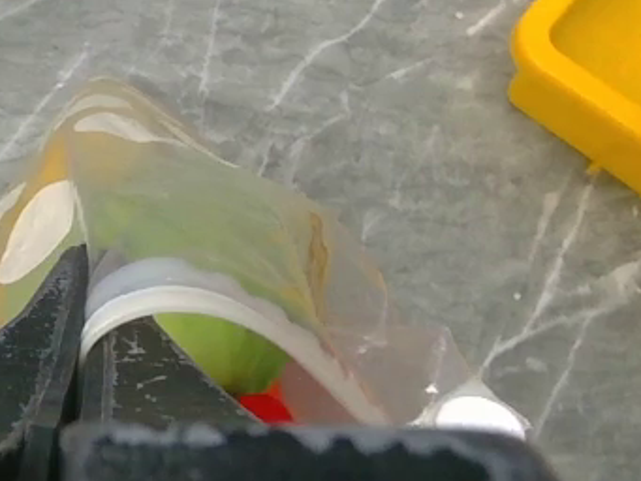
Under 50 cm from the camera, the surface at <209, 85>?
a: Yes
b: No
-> a
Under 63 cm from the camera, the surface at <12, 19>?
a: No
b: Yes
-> b
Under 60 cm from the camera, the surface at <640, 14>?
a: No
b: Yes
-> b
